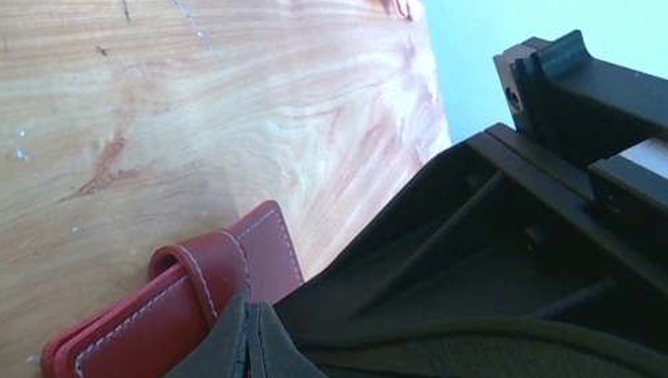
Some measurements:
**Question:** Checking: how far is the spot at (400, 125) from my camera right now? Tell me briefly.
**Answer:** The range from the camera to the spot at (400, 125) is 43.7 cm.

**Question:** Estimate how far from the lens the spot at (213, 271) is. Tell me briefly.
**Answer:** Along the camera's viewing axis, the spot at (213, 271) is 14.4 cm out.

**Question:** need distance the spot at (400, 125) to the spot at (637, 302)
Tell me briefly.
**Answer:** The spot at (400, 125) and the spot at (637, 302) sit about 34.5 cm from each other.

